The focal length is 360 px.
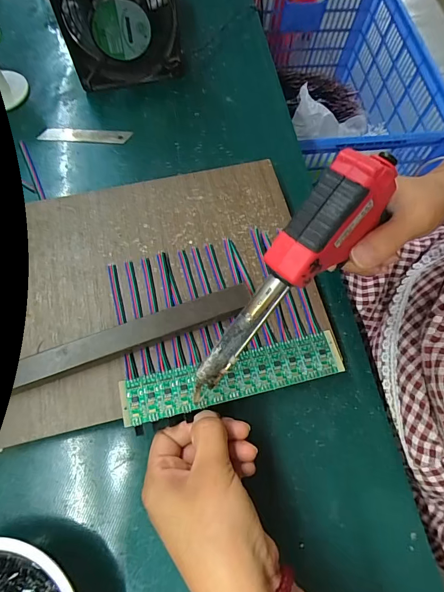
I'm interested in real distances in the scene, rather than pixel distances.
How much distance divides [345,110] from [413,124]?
0.285 meters

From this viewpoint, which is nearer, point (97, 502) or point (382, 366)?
point (97, 502)

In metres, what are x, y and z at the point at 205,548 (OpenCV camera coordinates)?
(-0.009, 0.131, 0.186)

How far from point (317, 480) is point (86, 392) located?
185 mm

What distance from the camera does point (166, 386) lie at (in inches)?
10.35

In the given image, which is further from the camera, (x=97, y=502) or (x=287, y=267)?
(x=97, y=502)

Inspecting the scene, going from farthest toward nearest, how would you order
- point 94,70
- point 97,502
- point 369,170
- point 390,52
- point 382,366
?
point 390,52 → point 94,70 → point 382,366 → point 97,502 → point 369,170

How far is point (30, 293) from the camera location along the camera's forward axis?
0.286 m

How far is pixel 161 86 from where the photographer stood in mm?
422

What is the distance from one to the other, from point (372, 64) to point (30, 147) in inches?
46.61

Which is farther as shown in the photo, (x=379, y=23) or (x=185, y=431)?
(x=379, y=23)

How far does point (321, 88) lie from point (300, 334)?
46.17 inches

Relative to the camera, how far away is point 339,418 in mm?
286

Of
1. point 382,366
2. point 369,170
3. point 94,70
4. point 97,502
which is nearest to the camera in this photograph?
point 369,170

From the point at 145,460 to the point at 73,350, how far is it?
0.332 ft

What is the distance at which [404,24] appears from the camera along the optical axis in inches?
37.12

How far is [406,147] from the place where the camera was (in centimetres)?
85.7

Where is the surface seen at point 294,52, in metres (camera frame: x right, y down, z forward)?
(0.249, -0.842, 1.219)

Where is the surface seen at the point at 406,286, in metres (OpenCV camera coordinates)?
(0.189, -0.010, 0.368)

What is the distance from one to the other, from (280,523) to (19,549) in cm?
17.2

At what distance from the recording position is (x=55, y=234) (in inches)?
12.05

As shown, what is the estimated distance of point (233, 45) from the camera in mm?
448

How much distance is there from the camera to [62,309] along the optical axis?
28.2 centimetres
